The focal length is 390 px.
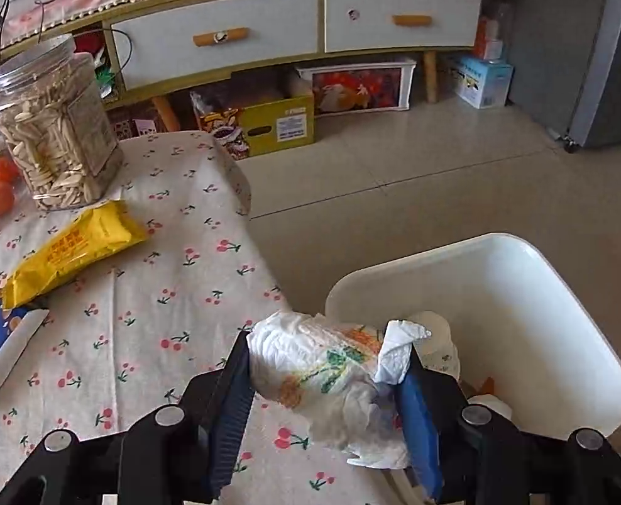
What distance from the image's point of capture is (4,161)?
1.028ft

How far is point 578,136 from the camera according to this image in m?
0.882

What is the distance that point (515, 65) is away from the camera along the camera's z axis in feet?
3.320

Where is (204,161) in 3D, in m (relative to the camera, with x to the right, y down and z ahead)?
(-0.104, -0.088, 0.363)

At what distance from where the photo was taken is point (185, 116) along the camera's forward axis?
904mm

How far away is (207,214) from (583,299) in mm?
676

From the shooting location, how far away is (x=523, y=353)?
37.0 centimetres

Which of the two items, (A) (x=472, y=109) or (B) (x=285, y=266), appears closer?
(B) (x=285, y=266)

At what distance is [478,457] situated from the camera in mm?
63

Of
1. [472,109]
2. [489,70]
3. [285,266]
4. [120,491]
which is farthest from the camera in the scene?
[472,109]

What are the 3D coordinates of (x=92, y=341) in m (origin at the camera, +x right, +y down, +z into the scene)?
(-0.145, 0.059, 0.224)

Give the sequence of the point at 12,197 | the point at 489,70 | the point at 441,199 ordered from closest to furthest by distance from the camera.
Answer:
the point at 12,197
the point at 441,199
the point at 489,70

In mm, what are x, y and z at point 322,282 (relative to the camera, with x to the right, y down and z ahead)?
(21, 50, 655)

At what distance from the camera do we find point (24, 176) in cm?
28.9

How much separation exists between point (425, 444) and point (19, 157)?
0.375 metres

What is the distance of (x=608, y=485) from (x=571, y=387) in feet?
1.091

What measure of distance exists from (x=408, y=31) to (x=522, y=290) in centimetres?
80.7

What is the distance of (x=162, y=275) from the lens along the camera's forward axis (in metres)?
0.263

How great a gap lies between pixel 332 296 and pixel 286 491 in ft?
0.553

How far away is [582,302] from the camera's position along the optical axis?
0.595 metres

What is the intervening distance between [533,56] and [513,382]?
3.336 feet

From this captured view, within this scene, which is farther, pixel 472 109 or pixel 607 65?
pixel 472 109

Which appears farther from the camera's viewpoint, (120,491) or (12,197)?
(12,197)
